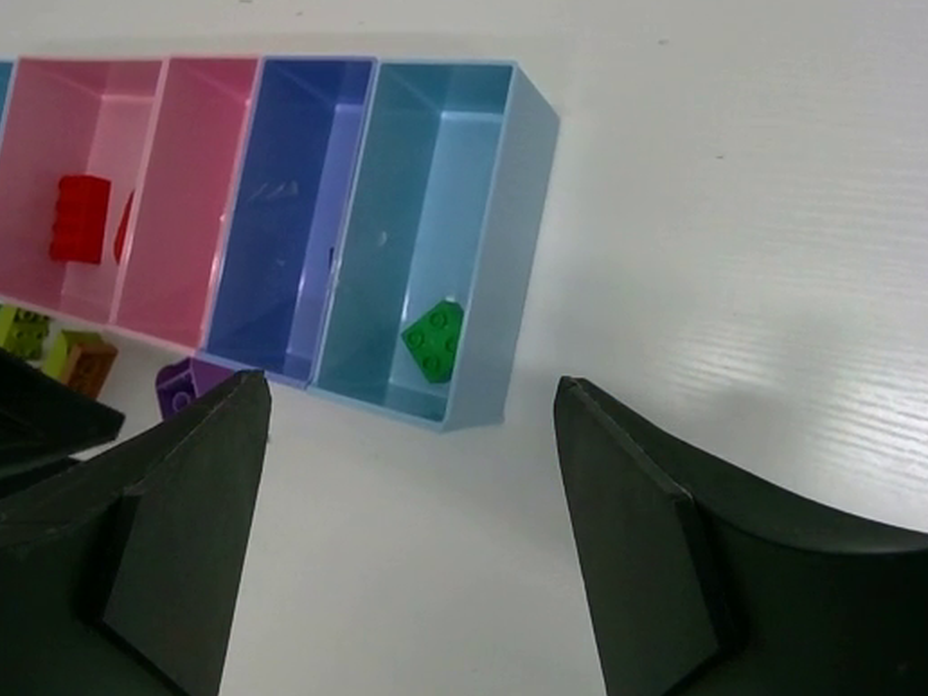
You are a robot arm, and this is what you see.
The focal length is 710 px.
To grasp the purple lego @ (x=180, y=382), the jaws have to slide left.
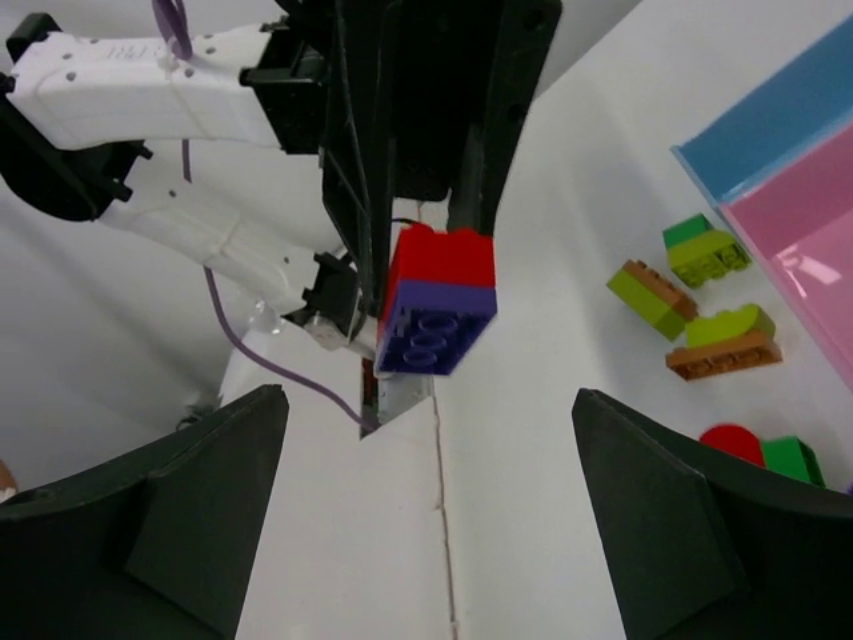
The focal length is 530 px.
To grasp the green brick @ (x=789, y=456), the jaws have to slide right.
